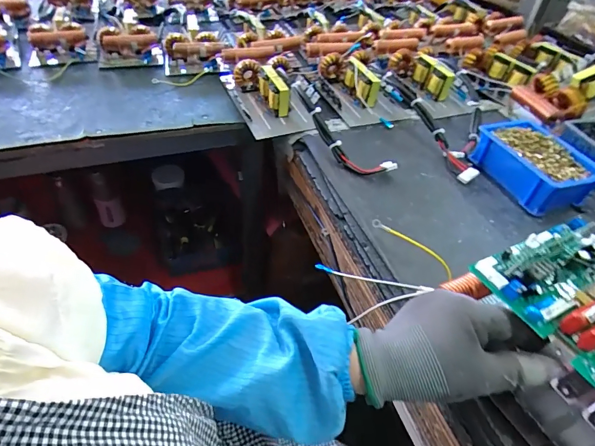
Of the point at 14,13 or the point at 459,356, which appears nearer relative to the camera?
the point at 459,356

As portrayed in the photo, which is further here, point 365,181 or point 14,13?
point 14,13

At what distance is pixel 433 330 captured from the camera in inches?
11.56

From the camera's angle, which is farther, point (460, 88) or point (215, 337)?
point (460, 88)

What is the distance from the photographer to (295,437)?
0.285 m

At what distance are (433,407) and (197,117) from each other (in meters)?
0.526

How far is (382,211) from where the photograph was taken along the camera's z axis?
510 mm

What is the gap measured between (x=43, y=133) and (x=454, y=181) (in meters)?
0.622

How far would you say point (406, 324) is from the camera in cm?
31.4

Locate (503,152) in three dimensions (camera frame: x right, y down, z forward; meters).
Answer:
(0.297, -0.103, 0.573)

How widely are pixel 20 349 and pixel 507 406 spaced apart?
14.10 inches

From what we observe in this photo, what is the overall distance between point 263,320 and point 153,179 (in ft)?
3.105

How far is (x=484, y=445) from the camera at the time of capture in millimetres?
325

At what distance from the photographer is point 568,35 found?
3.202ft

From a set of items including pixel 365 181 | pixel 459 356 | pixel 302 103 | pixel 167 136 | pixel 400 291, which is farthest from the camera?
pixel 302 103

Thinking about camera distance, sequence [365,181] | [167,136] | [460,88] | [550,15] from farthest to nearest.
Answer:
[550,15] > [460,88] > [167,136] > [365,181]

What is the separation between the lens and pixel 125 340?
26.3 centimetres

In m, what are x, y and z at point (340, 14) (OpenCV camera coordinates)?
(0.112, -0.552, 1.025)

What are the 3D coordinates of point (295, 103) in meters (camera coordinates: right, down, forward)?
(-0.005, -0.205, 0.662)

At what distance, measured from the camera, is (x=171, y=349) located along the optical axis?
0.990 ft

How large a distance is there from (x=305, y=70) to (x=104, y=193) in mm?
656

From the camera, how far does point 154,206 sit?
115.3cm

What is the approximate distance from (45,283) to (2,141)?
1.610ft
